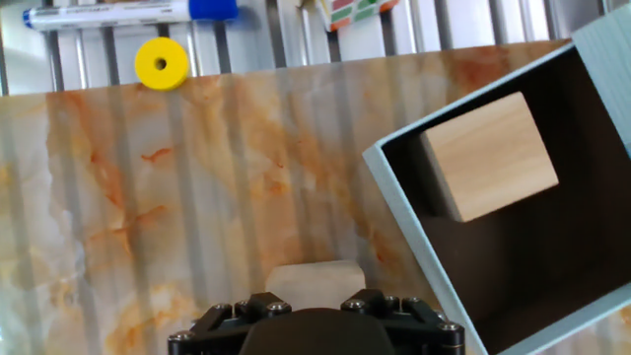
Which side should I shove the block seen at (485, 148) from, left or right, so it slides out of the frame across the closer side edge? Left
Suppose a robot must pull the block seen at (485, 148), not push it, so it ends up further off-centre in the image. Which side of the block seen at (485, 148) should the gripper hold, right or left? Right
